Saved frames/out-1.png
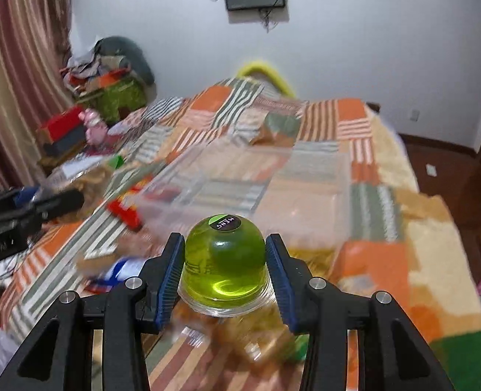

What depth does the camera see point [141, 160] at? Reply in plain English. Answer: Somewhere near 641 millimeters.
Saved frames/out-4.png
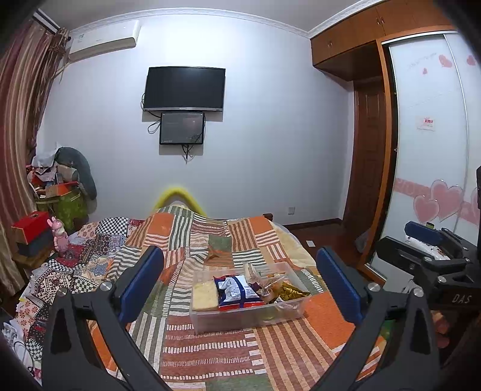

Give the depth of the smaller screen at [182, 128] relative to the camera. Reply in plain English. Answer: Maybe 1489 millimeters.
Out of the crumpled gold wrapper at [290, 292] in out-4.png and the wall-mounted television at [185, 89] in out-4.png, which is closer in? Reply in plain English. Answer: The crumpled gold wrapper is the nearer one.
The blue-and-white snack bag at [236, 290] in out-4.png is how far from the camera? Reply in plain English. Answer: 325 millimeters.
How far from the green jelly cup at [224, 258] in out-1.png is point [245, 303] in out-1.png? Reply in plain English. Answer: Roughly 29 millimeters.
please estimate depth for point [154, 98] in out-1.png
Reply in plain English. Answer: The camera is 1767 millimeters from point [154, 98] in out-1.png.
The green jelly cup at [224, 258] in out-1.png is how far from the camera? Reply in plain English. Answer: Approximately 100 millimeters.
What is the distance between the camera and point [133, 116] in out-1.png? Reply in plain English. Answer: Roughly 1167 millimeters.
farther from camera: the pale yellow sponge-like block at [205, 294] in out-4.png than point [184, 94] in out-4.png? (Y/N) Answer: N
